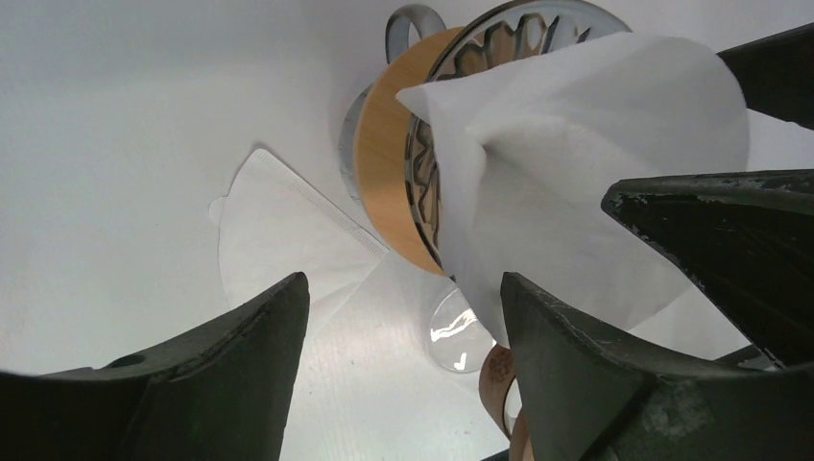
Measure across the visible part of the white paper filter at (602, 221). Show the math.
Real size ≈ 10.3 cm
Edges: (558, 51), (630, 327)
Size in the image = √((630 − 558)² + (327 − 51)²) = 285 px
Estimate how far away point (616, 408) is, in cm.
6.7
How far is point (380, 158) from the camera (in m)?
0.18
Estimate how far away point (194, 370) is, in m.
0.07
